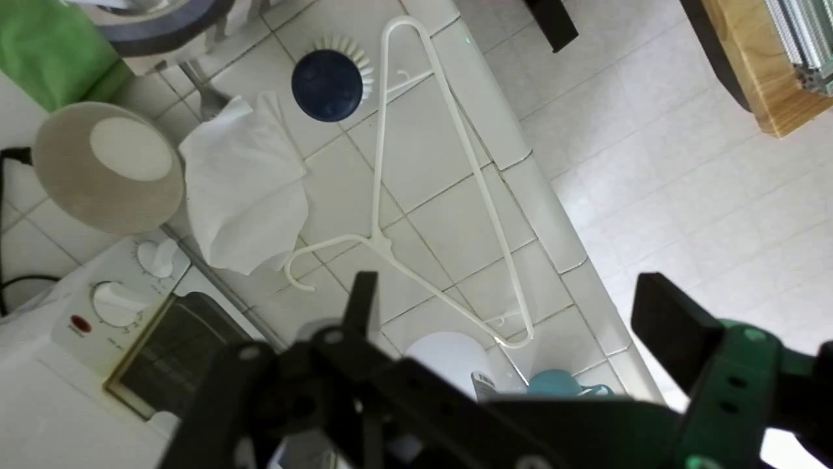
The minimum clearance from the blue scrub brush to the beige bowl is 13.5cm.
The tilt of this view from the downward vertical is 27 degrees.
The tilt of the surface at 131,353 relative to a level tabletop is 88 degrees.
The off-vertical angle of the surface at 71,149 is 29 degrees.
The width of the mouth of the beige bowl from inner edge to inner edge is 10.8cm.
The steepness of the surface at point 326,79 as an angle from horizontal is 15 degrees.
